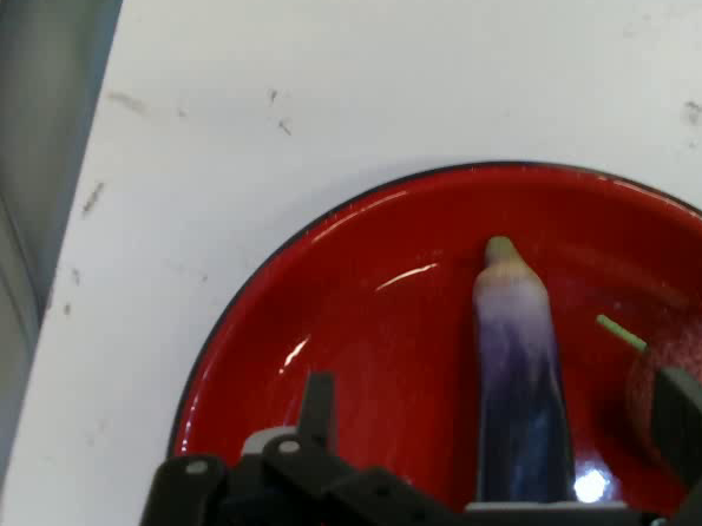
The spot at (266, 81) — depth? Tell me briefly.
14.1 inches, roughly.

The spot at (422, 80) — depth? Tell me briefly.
13.6 inches, roughly.

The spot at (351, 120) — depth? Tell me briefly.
13.5 inches, roughly.

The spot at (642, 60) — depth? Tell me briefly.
13.0 inches, roughly.

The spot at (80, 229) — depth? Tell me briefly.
13.4 inches, roughly.

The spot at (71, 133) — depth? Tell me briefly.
26.3 inches, roughly.

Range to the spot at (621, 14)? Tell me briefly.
Estimated at 13.5 inches.

